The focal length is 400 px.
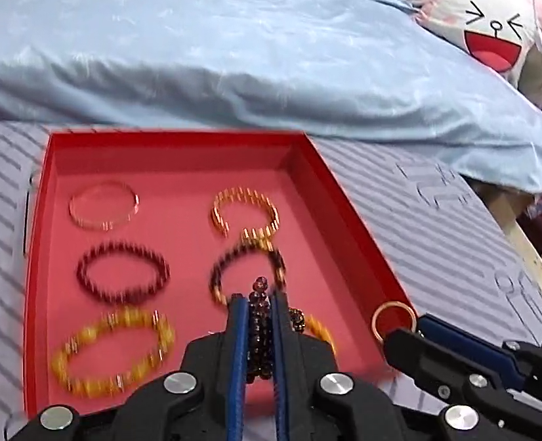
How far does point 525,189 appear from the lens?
65.5 centimetres

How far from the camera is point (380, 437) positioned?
2.52 inches

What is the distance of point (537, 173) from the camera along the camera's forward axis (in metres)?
0.669

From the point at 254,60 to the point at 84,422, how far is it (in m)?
0.532

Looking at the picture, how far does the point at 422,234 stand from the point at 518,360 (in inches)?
10.59

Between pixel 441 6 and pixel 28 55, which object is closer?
pixel 28 55

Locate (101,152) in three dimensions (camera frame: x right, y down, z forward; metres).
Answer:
(-0.149, -0.059, 0.330)

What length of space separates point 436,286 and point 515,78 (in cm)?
102.6

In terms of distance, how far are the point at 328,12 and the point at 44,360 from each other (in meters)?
0.900

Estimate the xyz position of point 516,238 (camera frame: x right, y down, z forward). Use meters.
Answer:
(0.630, 0.054, 0.898)

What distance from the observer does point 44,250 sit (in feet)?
0.844

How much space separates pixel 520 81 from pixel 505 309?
1210mm

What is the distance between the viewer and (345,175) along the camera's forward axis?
0.439 metres

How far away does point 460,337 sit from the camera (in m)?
0.155

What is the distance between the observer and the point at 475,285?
1.188ft

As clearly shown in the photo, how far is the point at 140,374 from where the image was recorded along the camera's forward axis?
0.744ft

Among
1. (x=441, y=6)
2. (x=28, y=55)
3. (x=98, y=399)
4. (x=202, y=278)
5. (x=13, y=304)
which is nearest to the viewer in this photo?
(x=98, y=399)

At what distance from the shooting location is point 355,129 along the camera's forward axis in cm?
58.0

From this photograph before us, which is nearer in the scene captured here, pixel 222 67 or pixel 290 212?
pixel 290 212

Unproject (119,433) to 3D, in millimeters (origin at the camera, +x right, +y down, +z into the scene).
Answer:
(-28, 40, 64)

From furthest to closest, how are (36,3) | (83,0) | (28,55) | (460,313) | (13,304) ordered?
(83,0) → (36,3) → (28,55) → (460,313) → (13,304)

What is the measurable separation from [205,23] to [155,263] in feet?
1.517
